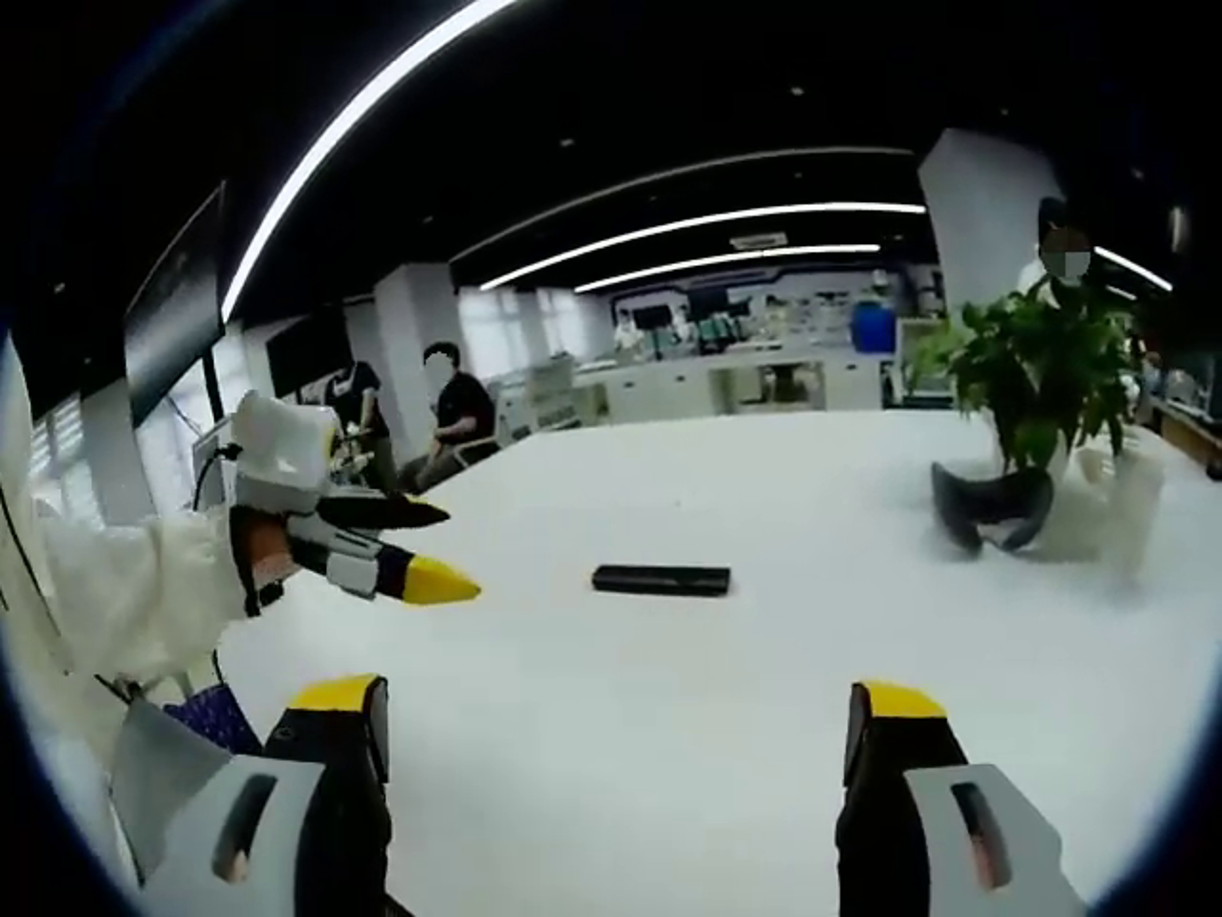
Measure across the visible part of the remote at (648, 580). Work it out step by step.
Physical size ≈ 15.0 cm
Endpoints: (590, 579), (730, 582)
Size in pixels = √((730 − 590)² + (582 − 579)²) = 140 px
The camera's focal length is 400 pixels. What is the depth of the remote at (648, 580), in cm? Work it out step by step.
Depth = focal length × physical size ÷ size in pixels = 400 × 15.0 ÷ 140 = 42.9 cm
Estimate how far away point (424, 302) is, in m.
3.246
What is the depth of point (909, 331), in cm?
176.0
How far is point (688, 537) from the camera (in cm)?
50.2
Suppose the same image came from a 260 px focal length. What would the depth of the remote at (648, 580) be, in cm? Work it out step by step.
Depth = focal length × physical size ÷ size in pixels = 260 × 15.0 ÷ 140 = 27.9 cm
